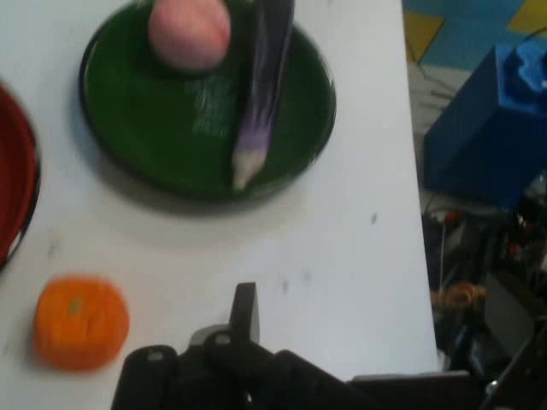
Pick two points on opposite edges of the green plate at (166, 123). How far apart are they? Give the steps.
Actual size ≈ 21.8 cm
Opposite edges: (81, 100), (335, 98)
Apparent size = √((335 - 81)² + (100 - 98)²) = 254 px
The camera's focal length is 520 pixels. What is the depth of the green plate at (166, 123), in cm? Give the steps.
Distance from the camera = focal length × actual size / apparent size = 520 × 21.8 / 254 = 44.6 cm
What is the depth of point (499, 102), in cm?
89.5
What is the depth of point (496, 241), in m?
0.759
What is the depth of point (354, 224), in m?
0.455
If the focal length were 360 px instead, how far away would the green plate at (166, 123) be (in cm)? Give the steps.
Distance from the camera = focal length × actual size / apparent size = 360 × 21.8 / 254 = 30.9 cm
